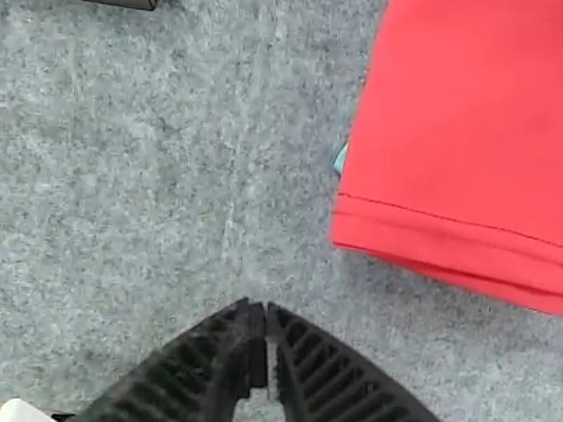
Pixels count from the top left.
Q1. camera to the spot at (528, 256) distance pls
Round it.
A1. Somewhere near 23 cm.

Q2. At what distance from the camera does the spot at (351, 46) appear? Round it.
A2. Somewhere near 28 cm.

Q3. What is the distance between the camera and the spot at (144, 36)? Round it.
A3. The depth is 26 cm.

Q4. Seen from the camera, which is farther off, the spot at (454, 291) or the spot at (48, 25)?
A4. It's the spot at (454, 291).

